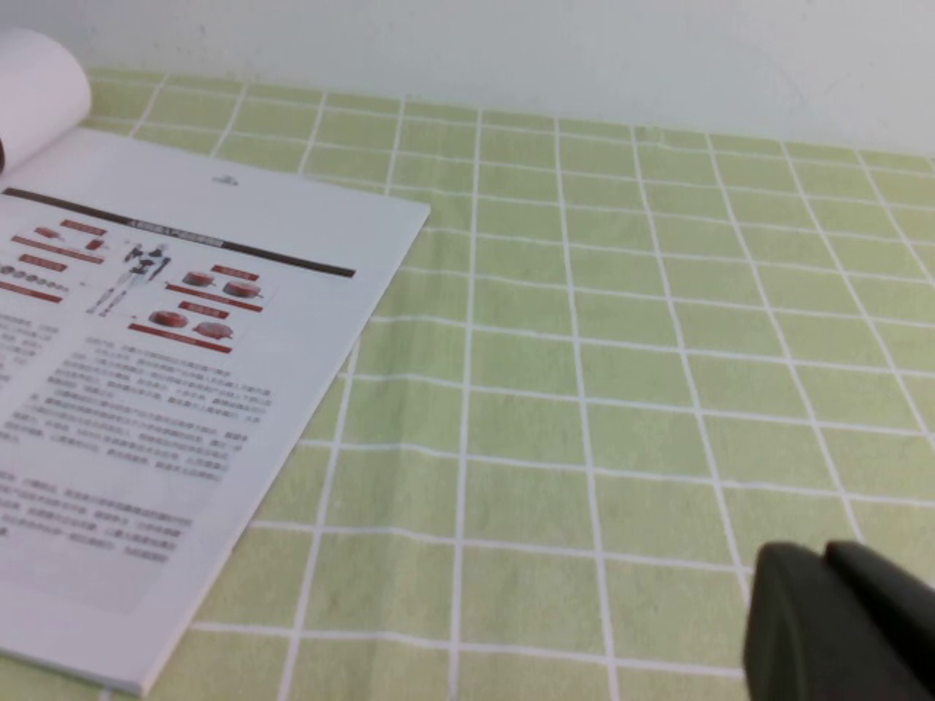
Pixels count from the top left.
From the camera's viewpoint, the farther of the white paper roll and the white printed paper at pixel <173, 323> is the white paper roll.
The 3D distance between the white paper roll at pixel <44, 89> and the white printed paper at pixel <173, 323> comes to 17.4 cm.
